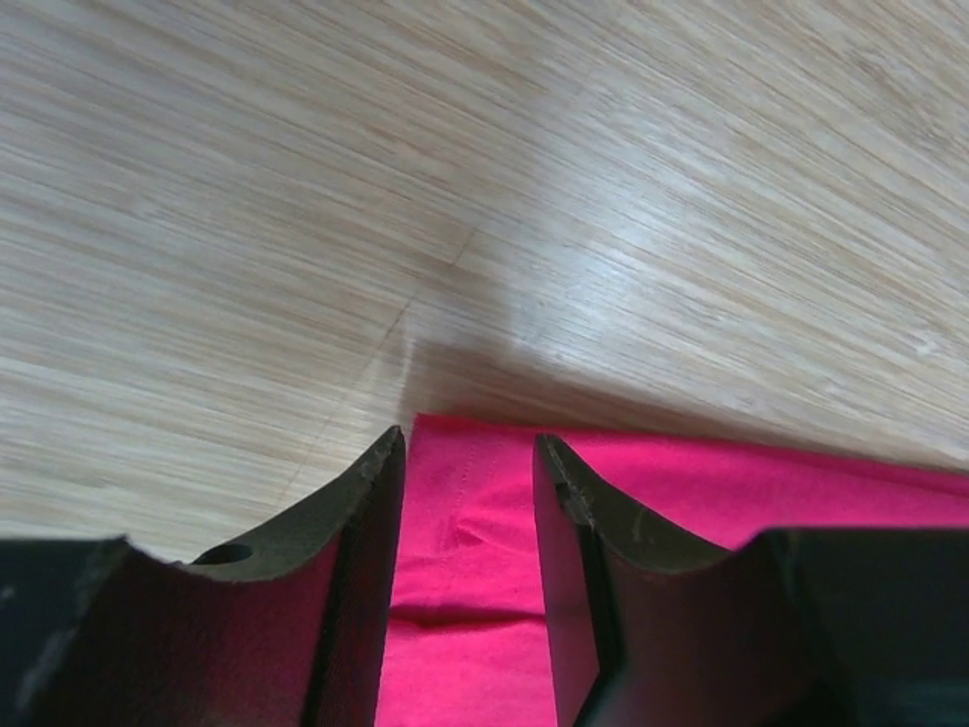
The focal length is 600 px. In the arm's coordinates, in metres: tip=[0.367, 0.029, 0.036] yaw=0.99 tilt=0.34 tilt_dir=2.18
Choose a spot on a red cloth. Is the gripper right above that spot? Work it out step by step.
Red cloth: pixel (465, 662)
Spot straight below the gripper: (462, 387)
Error right in the image: about -0.001 m
Error up in the image: about -0.135 m
Image right, in the arm's axes = (cos(yaw), sin(yaw)) = (cos(0.99), sin(0.99)) = (0.549, 0.836)
Image up, in the arm's axes = (-sin(yaw), cos(yaw)) = (-0.836, 0.549)
Move = error right * image right + error up * image up = -0.001 * (0.549, 0.836) + (-0.135) * (-0.836, 0.549) = (0.112, -0.075) m
Goal = tip + move = (0.367, 0.029) + (0.112, -0.075) = (0.479, -0.046) m
Length of the move = sqrt(0.112^2 + (-0.075)^2) = 0.135 m
Lined up (within 0.02 m)? 0.135 >= 0.02, so no
